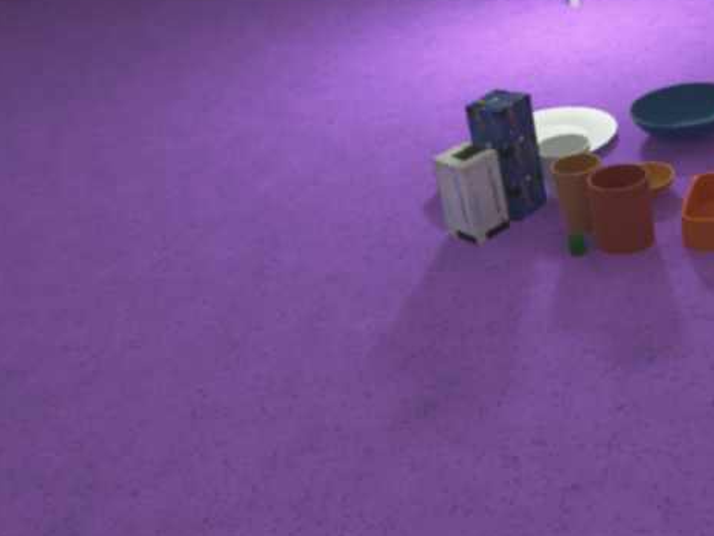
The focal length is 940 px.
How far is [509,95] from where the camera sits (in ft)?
4.64

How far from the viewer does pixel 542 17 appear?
2.37m

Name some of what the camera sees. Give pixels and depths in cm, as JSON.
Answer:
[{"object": "mug", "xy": [622, 208], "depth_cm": 126.1}, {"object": "cup", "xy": [575, 189], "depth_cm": 133.3}]

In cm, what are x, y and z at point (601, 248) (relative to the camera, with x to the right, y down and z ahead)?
(35.0, -2.9, 131.9)

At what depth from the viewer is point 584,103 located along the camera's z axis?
1.81 m

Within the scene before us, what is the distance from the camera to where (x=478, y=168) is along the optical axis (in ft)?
4.53

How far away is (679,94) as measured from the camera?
164.9 cm

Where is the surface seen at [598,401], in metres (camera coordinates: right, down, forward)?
(0.274, 0.152, 1.042)

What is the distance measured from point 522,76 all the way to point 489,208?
71.8 cm

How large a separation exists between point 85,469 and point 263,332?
30.9 cm

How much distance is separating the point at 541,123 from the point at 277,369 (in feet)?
2.58

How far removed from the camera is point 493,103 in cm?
140.3

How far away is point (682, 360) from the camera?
41.95 inches

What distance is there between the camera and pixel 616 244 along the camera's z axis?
4.244 feet
